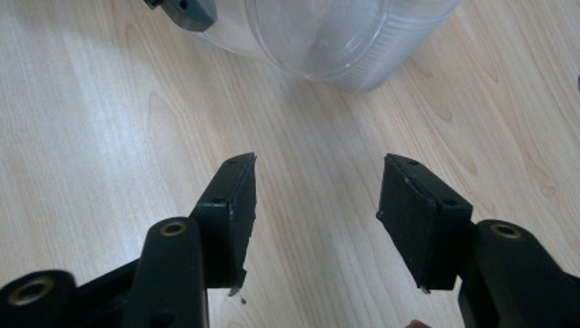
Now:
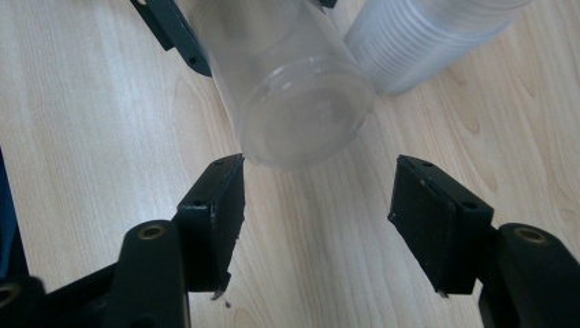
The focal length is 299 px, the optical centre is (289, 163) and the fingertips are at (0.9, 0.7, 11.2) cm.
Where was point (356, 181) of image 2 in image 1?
[338, 177]
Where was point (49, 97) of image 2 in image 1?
[20, 123]
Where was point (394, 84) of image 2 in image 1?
[365, 79]
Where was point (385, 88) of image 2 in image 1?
[356, 84]
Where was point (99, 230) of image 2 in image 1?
[77, 254]
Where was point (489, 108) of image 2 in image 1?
[457, 96]
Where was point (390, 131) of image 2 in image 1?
[366, 126]
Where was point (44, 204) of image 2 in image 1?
[17, 232]
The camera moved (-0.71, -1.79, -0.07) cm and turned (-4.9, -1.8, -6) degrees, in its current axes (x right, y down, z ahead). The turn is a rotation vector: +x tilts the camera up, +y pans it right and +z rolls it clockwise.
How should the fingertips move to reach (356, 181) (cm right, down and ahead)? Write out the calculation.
In image 1: (338, 177)
Lens distortion: small
Corrected for the turn = (338, 177) rotated by (4.9, 1.8, 6) degrees = (347, 157)
Disparity in y = 157 - 181 = -24 px
Pixels from centre = 157 - 163 = -6 px
Depth = (focal length * move down - pixels from centre * move ahead) / disparity = (299 * (-1.79) - (-6) * (-0.07)) / (-24) = (-535.21 - 0.42) / (-24) = -535.63 / (-24) = 22.3 cm
Right of the camera = (x - centre x) * depth / focal length = (356 - 289) * 22.3 / 299 = 5.0 cm
Down from the camera = (y - centre y) * depth / focal length = (181 - 163) * 22.3 / 299 = 1.3 cm
Offset = (right, down, depth) - fingertips = (5.0, 1.3, 22.3) - (0.9, 0.7, 11.2) = (4.1, 0.6, 11.1) cm
Between the fingers? no
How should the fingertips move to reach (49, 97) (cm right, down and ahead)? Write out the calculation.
In image 1: (20, 123)
Lens distortion: small
Corrected for the turn = (20, 123) rotated by (4.9, 1.8, 6) degrees = (39, 71)
Disparity in y = 71 - 97 = -26 px
Pixels from centre = 71 - 163 = -92 px
Depth = (focal length * move down - pixels from centre * move ahead) / disparity = (299 * (-1.79) - (-92) * (-0.07)) / (-26) = (-535.21 - 6.44) / (-26) = -541.65 / (-26) = 20.8 cm
Right of the camera: about -16.9 cm
Down from the camera: about -4.7 cm
Offset = (right, down, depth) - fingertips = (-16.9, -4.7, 20.8) - (0.9, 0.7, 11.2) = (-17.8, -5.4, 9.6) cm
Between the fingers? no
